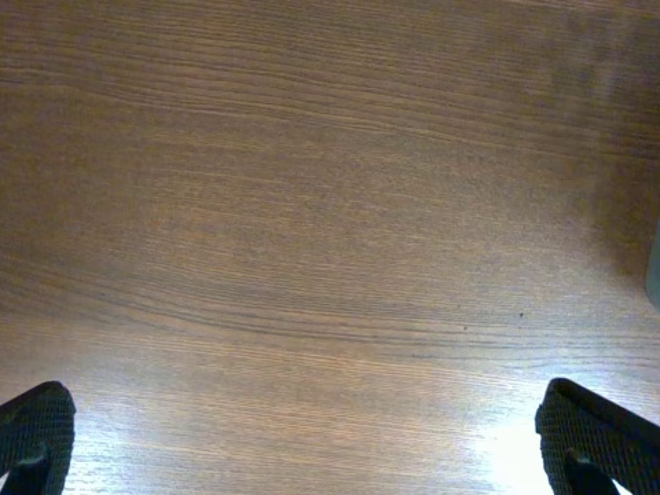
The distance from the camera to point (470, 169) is 34.1 cm.
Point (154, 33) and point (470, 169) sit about 25.6 cm from each other.
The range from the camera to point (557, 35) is 32.9 cm.
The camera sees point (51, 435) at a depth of 7.4 cm.
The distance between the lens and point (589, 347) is 36.0 cm.
